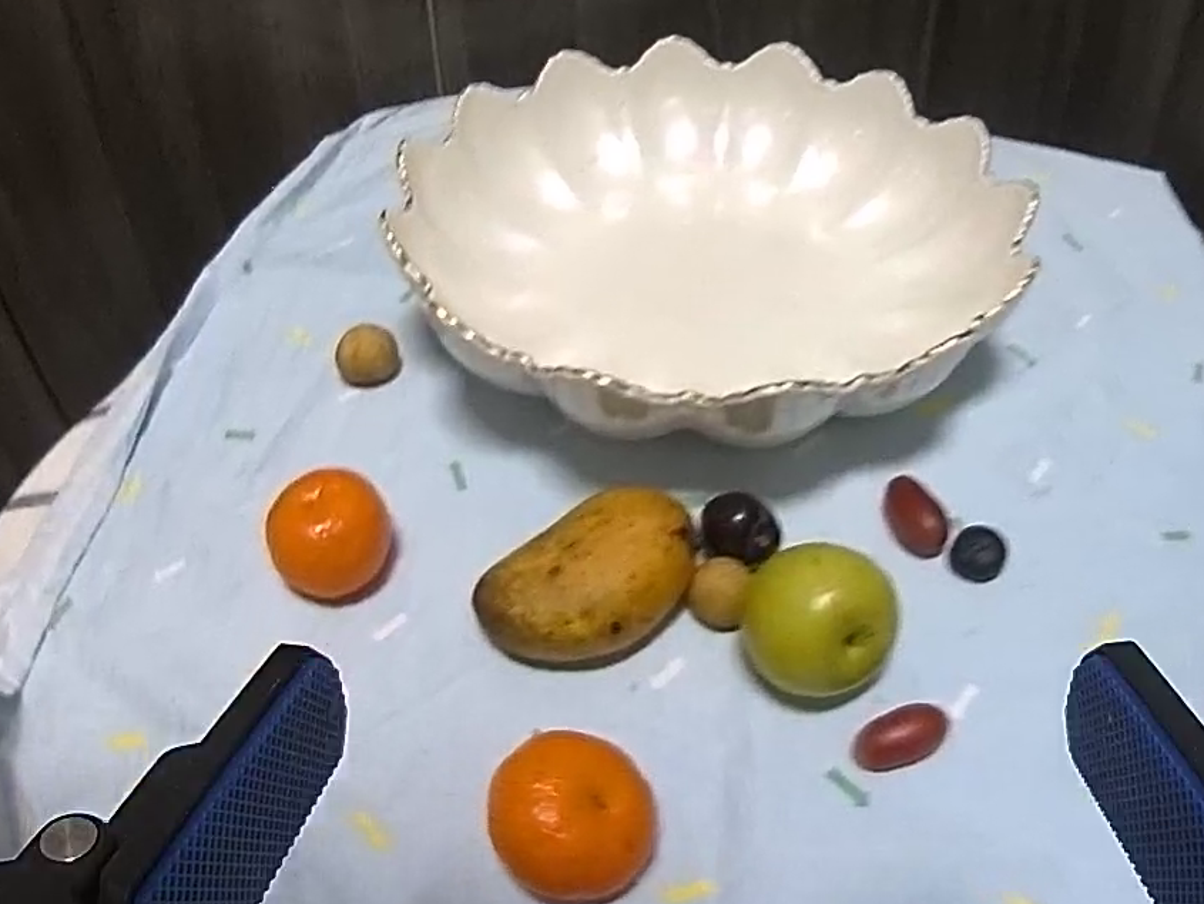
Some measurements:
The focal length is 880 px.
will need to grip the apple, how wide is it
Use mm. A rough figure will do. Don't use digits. Forty-five millimetres
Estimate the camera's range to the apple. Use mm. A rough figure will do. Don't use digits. Two hundred forty-six millimetres
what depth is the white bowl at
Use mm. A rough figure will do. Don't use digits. Four hundred thirty-three millimetres
